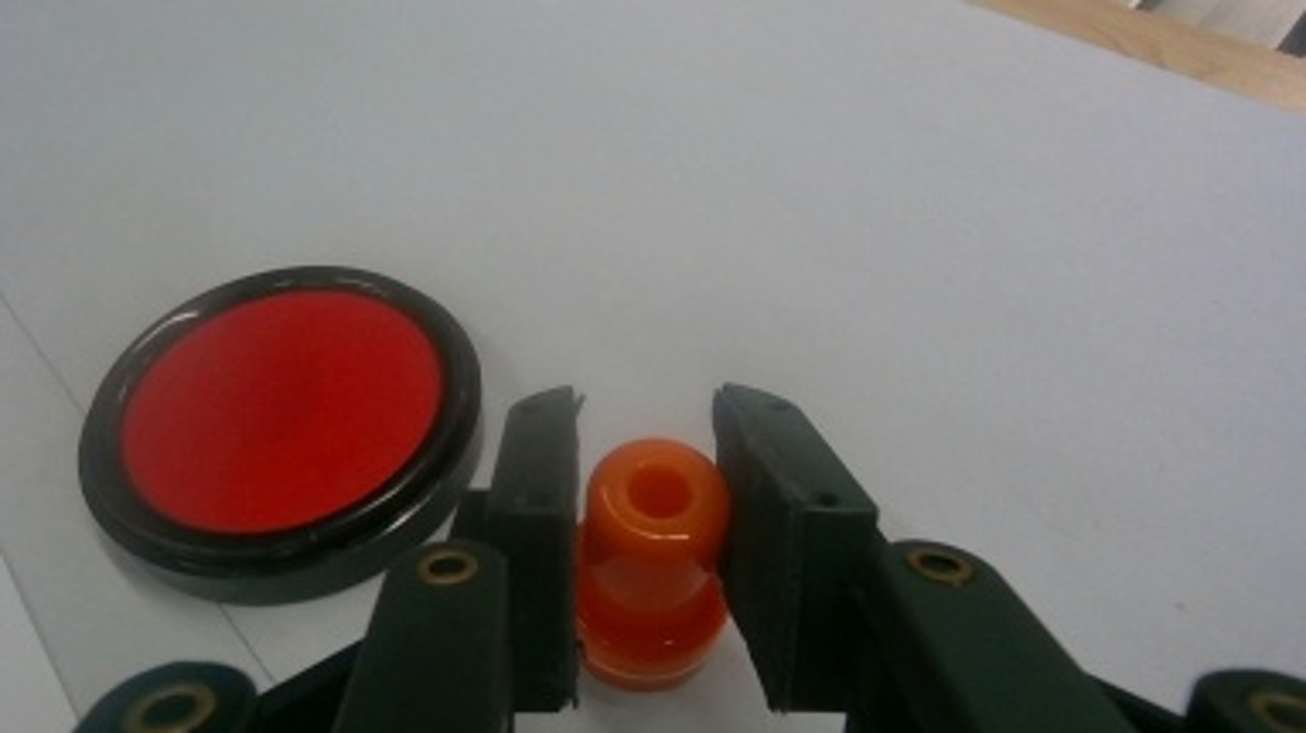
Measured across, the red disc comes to 5.4 cm.
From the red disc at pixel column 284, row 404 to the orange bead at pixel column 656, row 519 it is 7.4 cm.
